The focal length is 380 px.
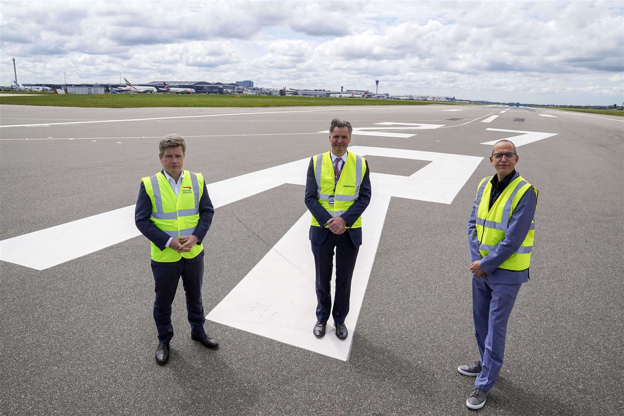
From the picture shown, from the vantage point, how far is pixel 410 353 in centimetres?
347

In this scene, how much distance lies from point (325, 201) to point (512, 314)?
2423 millimetres

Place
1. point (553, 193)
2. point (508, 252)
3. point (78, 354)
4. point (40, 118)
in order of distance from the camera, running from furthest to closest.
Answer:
point (40, 118)
point (553, 193)
point (78, 354)
point (508, 252)

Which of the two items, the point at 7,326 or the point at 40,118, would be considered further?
the point at 40,118

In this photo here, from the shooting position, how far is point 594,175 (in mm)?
10852

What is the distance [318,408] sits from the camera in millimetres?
2875

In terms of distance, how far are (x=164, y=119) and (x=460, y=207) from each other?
2205cm

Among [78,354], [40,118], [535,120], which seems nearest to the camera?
[78,354]

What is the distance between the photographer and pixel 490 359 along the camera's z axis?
9.75 feet

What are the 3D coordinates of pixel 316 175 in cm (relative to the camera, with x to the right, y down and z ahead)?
(5, -31, 361)

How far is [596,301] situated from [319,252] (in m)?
3.32

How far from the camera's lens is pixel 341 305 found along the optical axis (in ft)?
12.4

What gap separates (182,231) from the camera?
3305mm

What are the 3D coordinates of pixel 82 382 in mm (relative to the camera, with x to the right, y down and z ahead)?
(-1827, 1392, 3043)

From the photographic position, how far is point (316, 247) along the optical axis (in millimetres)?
3715

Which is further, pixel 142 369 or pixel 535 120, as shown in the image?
pixel 535 120

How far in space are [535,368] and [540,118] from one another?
44.4 meters

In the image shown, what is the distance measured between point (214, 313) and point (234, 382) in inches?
40.8

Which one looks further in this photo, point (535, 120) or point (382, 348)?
point (535, 120)

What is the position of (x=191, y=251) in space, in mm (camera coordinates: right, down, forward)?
(-1054, 380, 3346)

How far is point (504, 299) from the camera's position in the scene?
116 inches

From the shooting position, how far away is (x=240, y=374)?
10.5 ft

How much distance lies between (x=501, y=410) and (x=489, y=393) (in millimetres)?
188
